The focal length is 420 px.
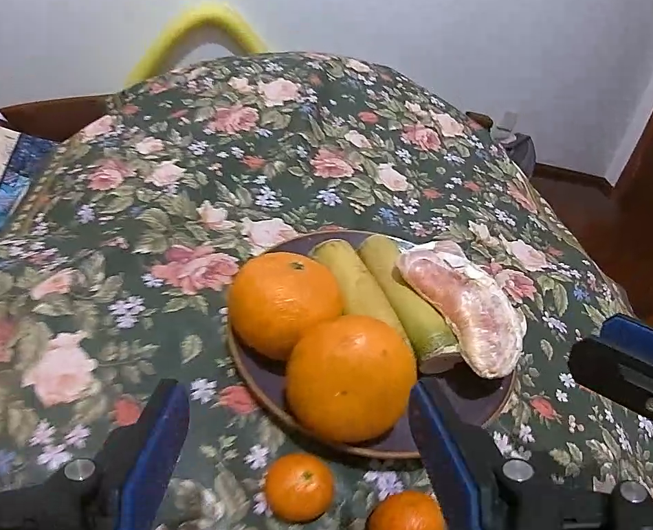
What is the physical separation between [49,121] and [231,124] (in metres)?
0.507

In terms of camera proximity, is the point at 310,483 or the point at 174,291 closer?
the point at 310,483

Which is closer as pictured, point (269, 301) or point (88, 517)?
point (88, 517)

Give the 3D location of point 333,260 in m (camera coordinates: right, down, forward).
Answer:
(0.005, -0.003, 0.282)

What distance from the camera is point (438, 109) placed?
2.010ft

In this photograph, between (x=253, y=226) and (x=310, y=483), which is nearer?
(x=310, y=483)

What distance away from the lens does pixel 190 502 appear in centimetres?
17.1

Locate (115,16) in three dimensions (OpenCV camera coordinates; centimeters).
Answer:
(-66.1, -81.0, 106.4)

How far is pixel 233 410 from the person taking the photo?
0.214m

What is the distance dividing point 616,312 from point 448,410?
379mm

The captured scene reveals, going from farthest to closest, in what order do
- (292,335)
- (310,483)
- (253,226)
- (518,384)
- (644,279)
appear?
(644,279) → (253,226) → (518,384) → (292,335) → (310,483)

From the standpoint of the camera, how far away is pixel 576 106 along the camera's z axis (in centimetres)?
166.2

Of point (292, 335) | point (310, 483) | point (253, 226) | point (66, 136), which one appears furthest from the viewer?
point (66, 136)

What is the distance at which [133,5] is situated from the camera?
105.7cm

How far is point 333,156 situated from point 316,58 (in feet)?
0.799

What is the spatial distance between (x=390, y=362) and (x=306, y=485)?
0.069m

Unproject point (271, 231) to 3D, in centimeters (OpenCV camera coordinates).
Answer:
(-4.6, -2.8, 35.3)

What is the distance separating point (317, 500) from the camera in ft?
0.563

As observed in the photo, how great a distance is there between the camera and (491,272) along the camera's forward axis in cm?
36.1

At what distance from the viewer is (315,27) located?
4.142ft

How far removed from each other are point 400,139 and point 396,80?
171mm

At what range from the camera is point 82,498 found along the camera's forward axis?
0.061 m

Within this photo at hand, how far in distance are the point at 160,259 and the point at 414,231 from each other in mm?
238
